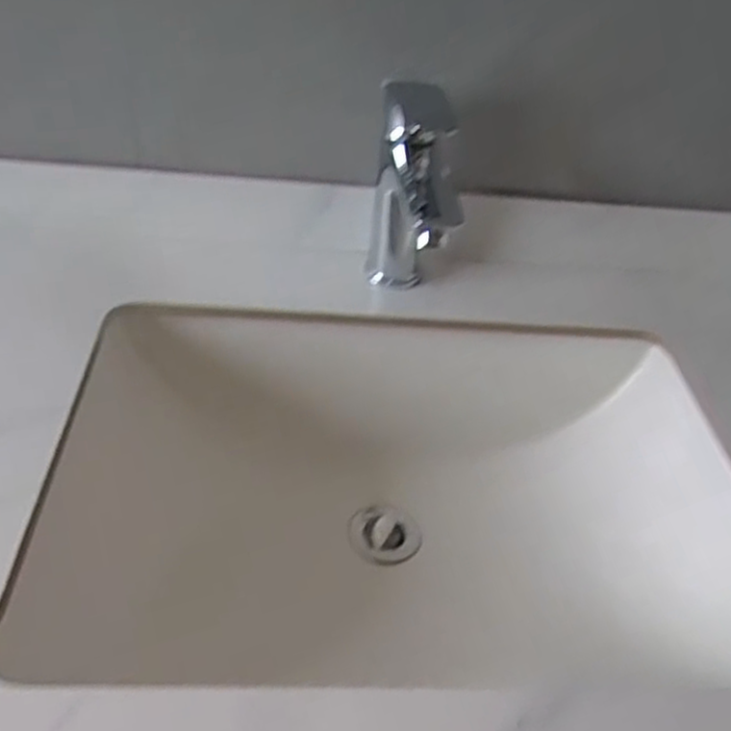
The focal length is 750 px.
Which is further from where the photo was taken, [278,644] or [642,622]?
[278,644]

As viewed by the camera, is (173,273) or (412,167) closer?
(412,167)

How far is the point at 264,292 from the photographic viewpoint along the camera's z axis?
651 mm

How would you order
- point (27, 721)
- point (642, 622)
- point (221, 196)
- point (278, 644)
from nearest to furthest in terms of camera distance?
point (27, 721) → point (642, 622) → point (278, 644) → point (221, 196)

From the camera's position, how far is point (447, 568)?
591 mm

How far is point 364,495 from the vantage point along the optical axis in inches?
24.92

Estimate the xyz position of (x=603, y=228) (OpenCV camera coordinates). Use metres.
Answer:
(0.199, -0.115, 0.631)

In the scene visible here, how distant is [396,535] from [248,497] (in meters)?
0.126

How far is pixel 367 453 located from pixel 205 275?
206mm

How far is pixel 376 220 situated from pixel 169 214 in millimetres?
174

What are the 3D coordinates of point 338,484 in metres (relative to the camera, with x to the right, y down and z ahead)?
(-0.023, 0.098, 0.624)

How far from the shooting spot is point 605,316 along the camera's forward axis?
0.644m

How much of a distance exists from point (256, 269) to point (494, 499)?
279 mm

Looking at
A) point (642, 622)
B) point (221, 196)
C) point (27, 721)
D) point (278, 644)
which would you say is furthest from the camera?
point (221, 196)

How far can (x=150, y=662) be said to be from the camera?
1.692 feet

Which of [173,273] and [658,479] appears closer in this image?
[658,479]

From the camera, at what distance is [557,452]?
623 mm

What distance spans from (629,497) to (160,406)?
0.353m

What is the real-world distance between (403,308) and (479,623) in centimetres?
26.2

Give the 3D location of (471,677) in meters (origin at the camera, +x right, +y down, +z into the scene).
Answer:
(0.075, 0.221, 0.534)

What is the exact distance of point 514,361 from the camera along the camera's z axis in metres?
0.671

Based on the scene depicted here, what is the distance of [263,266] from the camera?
64.8 cm

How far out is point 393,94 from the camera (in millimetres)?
560
